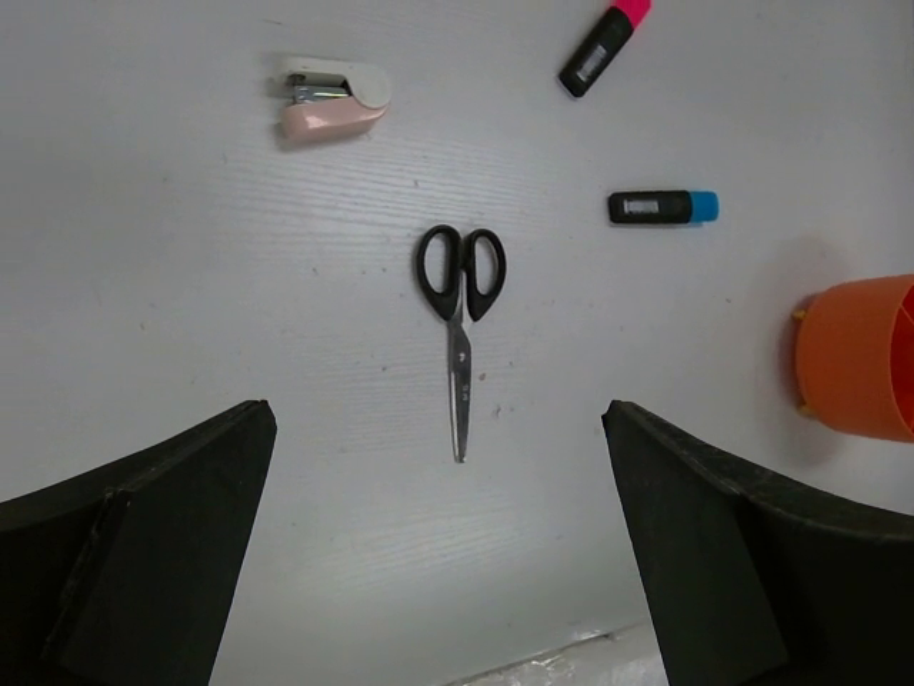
How far does the pink-white mini stapler sit from the gripper fingertips?
Answer:
0.241 m
Relative to the TCP, is the blue-capped marker off to the right? Answer yes or no.
Answer:
Yes
Is the scissors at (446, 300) less than 0.09 m from where the fingers end? Answer yes or no.
Answer:
No
Please report the distance between the lens and the blue-capped marker.
Answer:
0.430 m
